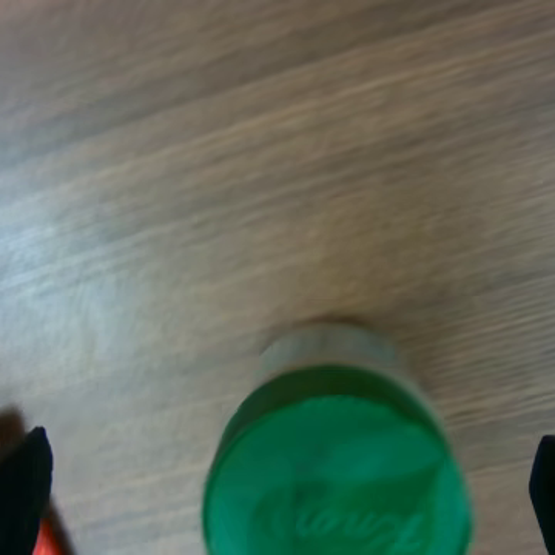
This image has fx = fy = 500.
How far should the end effector advance along its axis to be level with the green-capped bottle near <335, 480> in centimetres? Format: JSON

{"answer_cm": 1.2}

left or right of the gripper, the green-capped bottle? Format: JSON

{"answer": "right"}

Is moving up or moving down in the wrist cam view what aims the gripper at the green-capped bottle? Format: JSON

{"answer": "down"}

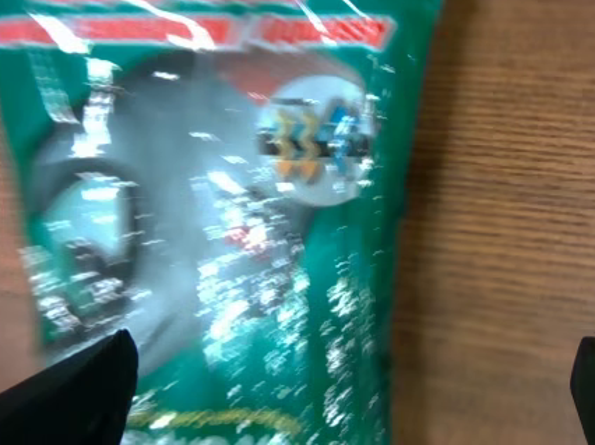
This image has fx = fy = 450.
How far should the end effector advance along its axis to be level with the teal packet in centimetres? Format: JSON

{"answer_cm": 4.2}

left or right of the gripper, the teal packet? Format: JSON

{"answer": "left"}

Is moving up or moving down in the wrist cam view what aims the gripper at the teal packet? Format: JSON

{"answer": "up"}

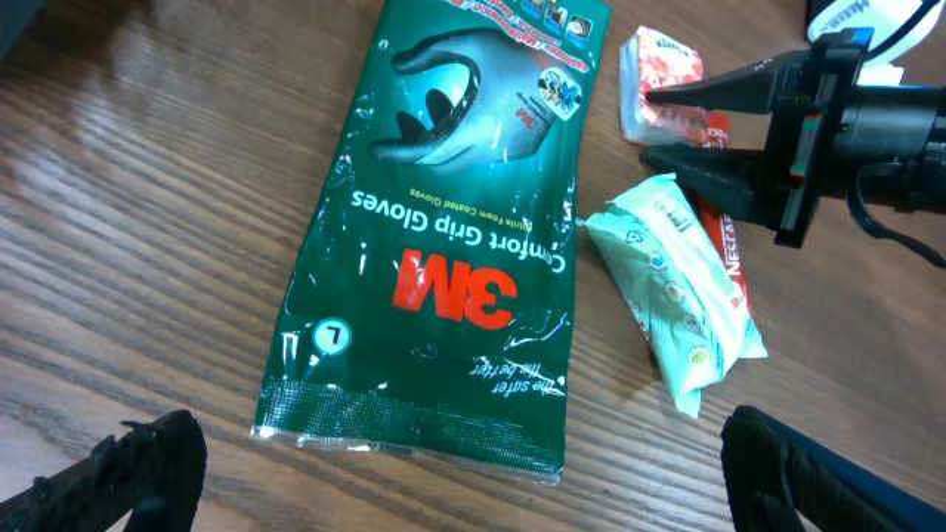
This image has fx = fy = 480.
How far should the end effector advance along its axis to be level with the green glove pack near <419, 364> in centimetres? Format: JSON

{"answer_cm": 10.2}

left or right of the gripper, the pale green packet? Format: JSON

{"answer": "right"}

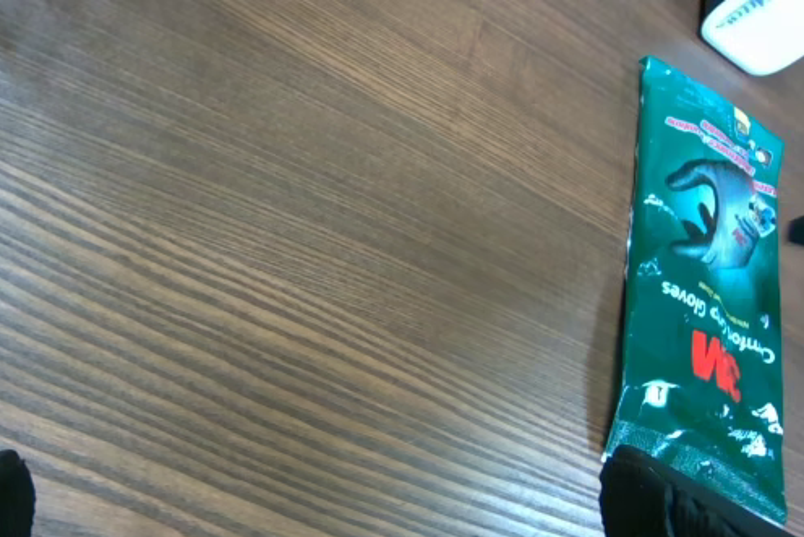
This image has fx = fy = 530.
How far should the end effector advance along its axis to be level with the teal packet near <701, 395> in centimetres? Format: JSON

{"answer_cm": 18.8}

left or right of the gripper, the teal packet near <701, 395>? Format: JSON

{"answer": "right"}

